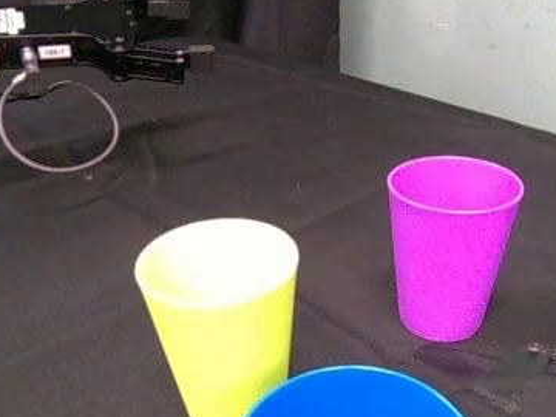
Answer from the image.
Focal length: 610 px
How far away from the viewer does the point at 164,164 sit?
53.3 centimeters
How far away from the viewer does the point at 525,284 sit?
34.7 centimeters
How far away from the viewer does the point at 68,382 sit?
29.9 centimeters
